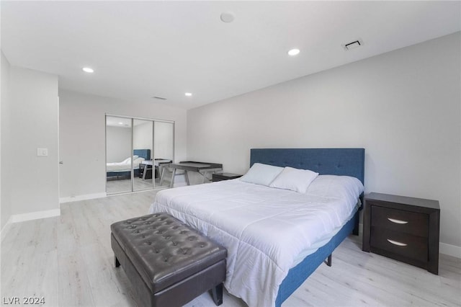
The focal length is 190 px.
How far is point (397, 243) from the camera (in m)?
2.04
